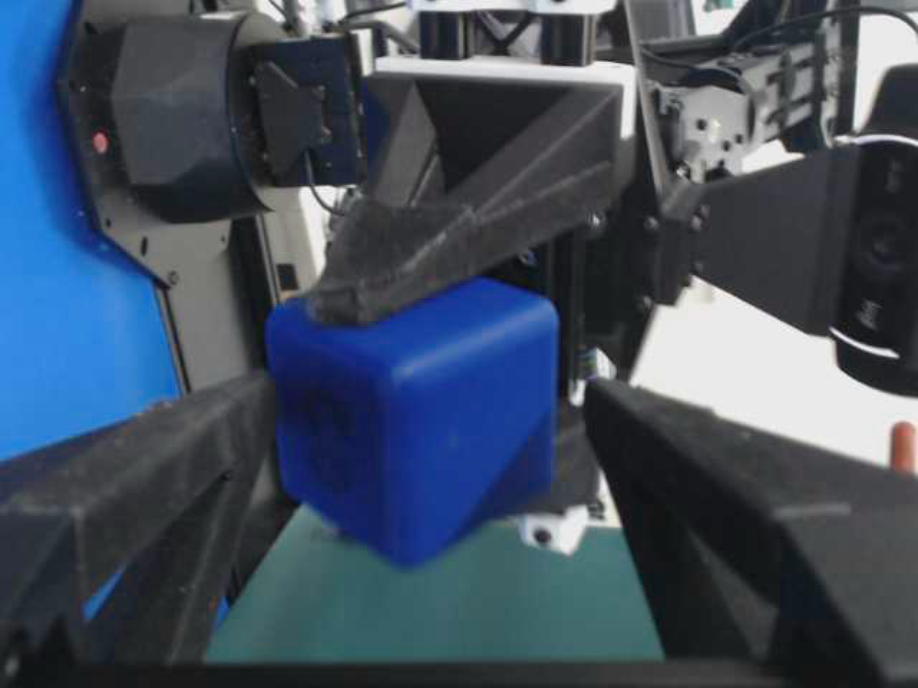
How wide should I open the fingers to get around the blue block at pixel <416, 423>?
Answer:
0.050 m.
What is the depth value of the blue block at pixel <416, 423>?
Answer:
0.145 m.
